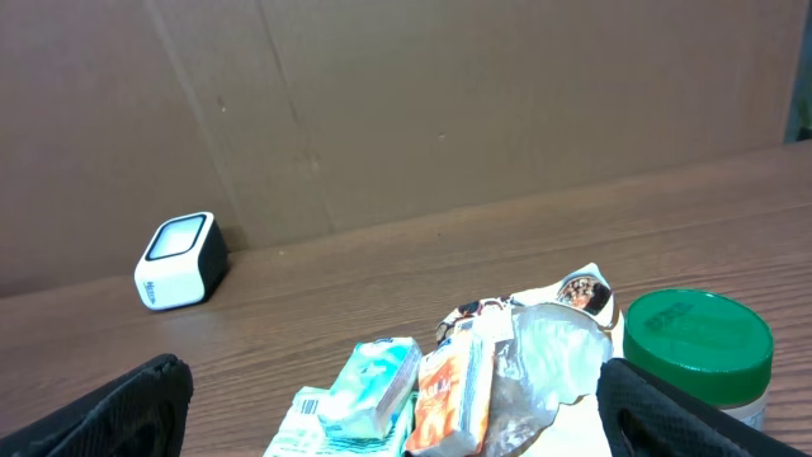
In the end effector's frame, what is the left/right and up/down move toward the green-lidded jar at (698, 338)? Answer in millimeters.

Right by 137 mm, down by 54 mm.

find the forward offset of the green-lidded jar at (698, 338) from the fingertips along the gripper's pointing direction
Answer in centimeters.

8.0 cm.

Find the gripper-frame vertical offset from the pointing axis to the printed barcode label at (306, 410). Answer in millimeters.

Down by 187 mm.

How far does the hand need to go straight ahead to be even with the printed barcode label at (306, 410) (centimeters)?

15.5 cm.

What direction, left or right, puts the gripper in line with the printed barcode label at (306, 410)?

Left.

